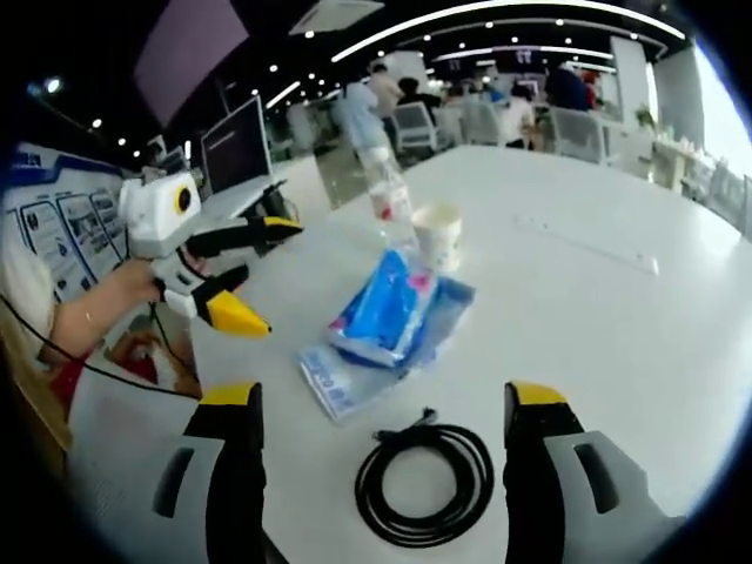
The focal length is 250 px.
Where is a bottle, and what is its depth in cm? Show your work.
Location: (388, 187)
Endpoints: (371, 202), (408, 195)
Apparent span = √((408 − 371)² + (202 − 195)²) = 38 px
Real span ≈ 5.8 cm
Depth = focal length × real span ÷ apparent span = 250 × 5.8 ÷ 38 = 38.2 cm
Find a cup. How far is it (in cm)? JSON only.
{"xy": [440, 232], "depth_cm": 30.8}
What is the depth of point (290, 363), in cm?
29.3
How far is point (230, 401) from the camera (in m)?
0.080
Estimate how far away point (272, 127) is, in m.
4.215
